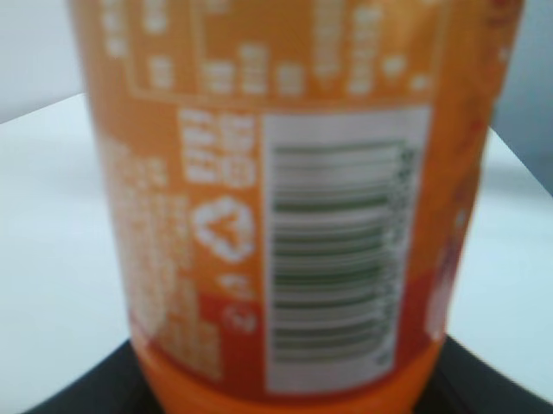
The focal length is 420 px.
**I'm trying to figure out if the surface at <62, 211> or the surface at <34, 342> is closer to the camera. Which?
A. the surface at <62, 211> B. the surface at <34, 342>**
B.

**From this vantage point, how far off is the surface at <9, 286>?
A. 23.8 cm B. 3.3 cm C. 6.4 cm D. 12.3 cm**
A.

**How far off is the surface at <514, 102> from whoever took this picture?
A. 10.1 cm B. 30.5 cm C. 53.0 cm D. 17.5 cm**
C.

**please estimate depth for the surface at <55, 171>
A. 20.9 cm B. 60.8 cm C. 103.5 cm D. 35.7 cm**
D.

